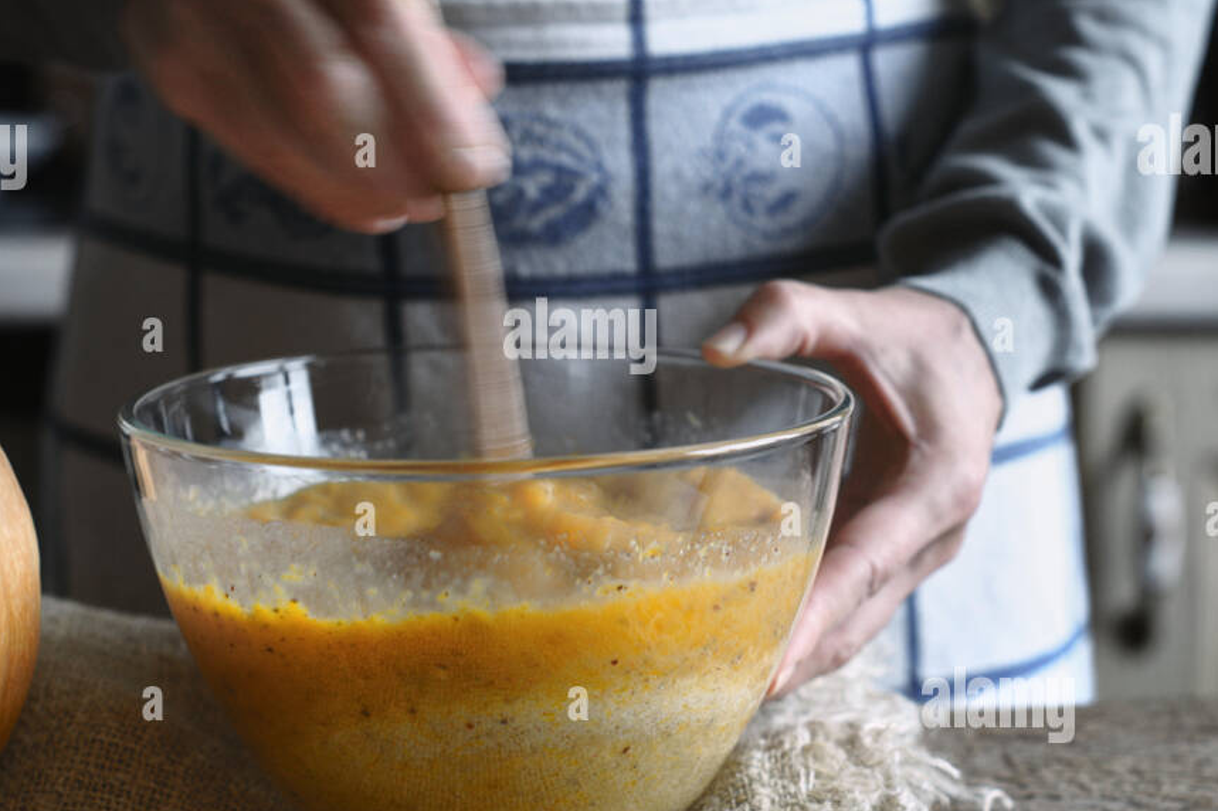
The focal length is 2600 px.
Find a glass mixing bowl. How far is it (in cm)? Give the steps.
Location: (489, 582)
Edges: (163, 582), (811, 576)
Span in the image = sqrt((811 - 163)^2 + (582 - 576)^2) = 648 px
Real span: about 19.6 cm
Depth = focal length * real span / span in the image = 2600 * 19.6 / 648 = 78.6 cm
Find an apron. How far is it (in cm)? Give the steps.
Location: (590, 233)
Edges: (81, 247), (1061, 387)
Span in the image = sqrt((1061 - 81)^2 + (387 - 247)^2) = 990 px
Real span: about 42.7 cm
Depth = focal length * real span / span in the image = 2600 * 42.7 / 990 = 112.1 cm
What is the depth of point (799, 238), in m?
1.112
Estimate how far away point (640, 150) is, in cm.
109.3
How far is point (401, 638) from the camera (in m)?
0.771
